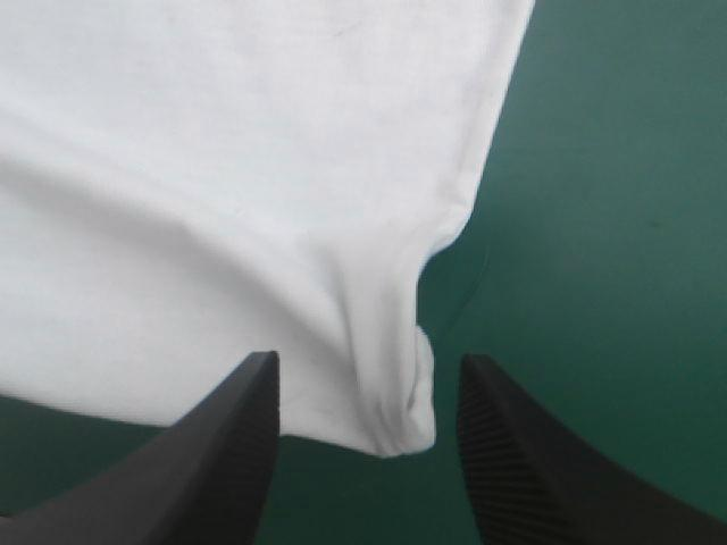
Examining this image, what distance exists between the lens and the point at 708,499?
21.2cm

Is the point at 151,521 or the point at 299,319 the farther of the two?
the point at 299,319

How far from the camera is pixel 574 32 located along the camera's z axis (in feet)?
0.59

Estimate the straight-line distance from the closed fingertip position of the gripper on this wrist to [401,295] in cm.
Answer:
7.8

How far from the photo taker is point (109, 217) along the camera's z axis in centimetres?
20.5

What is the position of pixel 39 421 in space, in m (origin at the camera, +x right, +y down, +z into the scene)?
(-0.131, 0.071, 0.230)

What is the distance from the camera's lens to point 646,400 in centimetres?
20.6

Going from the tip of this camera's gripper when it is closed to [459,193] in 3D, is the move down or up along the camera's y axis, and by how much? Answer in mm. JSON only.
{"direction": "up", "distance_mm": 50}

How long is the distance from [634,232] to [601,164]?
0.087ft

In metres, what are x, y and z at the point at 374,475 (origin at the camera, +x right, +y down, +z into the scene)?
(0.005, 0.089, 0.220)

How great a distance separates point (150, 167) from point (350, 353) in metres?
0.10

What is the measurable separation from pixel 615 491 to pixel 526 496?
0.47 inches

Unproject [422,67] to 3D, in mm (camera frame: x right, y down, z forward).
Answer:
(20, -59, 185)

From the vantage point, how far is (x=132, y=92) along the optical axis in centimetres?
19.4

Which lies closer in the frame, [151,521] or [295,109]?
[151,521]

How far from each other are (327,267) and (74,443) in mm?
131

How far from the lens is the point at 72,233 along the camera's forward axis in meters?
0.21

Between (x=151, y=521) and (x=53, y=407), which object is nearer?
(x=151, y=521)

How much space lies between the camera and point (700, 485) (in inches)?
8.32

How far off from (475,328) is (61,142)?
0.16m

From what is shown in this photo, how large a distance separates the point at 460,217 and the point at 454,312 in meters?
0.04

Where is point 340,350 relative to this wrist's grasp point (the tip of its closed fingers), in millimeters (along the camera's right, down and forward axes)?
(-9, 6, 83)

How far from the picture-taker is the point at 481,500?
103mm

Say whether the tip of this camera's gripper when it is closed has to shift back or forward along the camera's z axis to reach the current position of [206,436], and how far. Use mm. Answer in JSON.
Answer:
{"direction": "back", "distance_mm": 38}

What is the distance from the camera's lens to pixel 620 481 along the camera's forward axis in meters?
0.07
